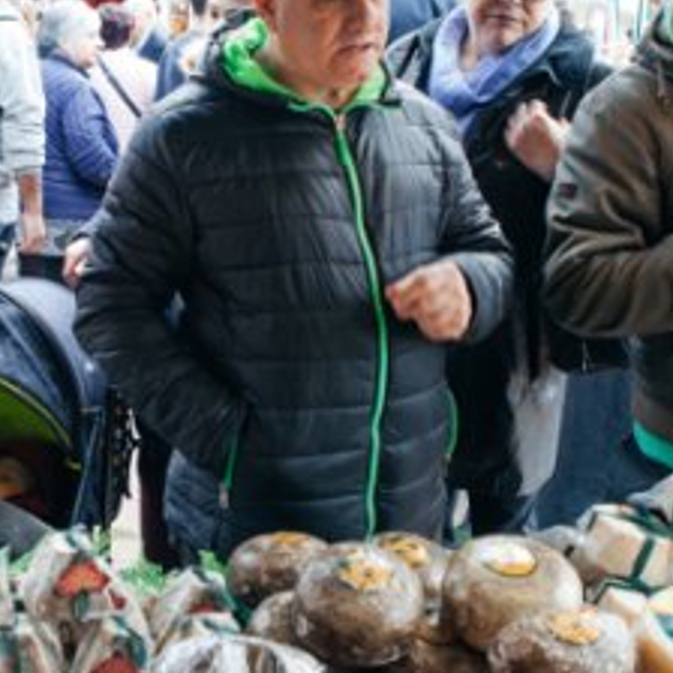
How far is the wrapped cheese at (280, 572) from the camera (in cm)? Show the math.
Opposite edges: (230, 590), (327, 542)
Real size ≈ 13.7 cm
Apparent size = √((327 − 230)² + (590 − 542)²) = 108 px
Focal length ≈ 1300 px
Depth = focal length × real size ÷ apparent size = 1300 × 13.7 ÷ 108 = 164.9 cm
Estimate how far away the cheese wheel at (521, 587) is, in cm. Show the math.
Opposite edges: (442, 594), (582, 594)
Real size ≈ 15.5 cm
Apparent size = 582 − 442 = 140 px
Depth = focal length × real size ÷ apparent size = 1300 × 15.5 ÷ 140 = 143.9 cm
